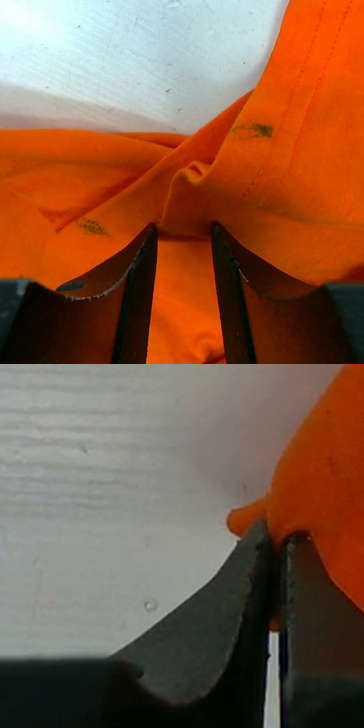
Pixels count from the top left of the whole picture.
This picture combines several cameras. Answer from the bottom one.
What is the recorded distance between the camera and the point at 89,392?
197 mm

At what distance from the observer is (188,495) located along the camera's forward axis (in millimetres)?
207

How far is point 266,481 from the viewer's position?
20.3 cm

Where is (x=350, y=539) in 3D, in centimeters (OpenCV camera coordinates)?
(4.9, -0.2, 20.3)

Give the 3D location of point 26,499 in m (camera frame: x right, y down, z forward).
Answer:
(-0.043, -0.014, 0.211)

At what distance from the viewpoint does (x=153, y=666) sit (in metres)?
0.082

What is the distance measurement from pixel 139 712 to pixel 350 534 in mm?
169

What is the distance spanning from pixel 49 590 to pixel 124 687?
18.6 cm

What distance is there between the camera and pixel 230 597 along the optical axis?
105mm

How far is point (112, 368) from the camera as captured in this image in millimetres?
194

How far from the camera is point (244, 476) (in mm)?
203

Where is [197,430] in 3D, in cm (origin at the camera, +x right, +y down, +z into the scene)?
(0.4, -3.2, 19.9)

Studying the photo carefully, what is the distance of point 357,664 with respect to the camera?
0.080 m

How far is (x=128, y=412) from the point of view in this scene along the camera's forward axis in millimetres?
198
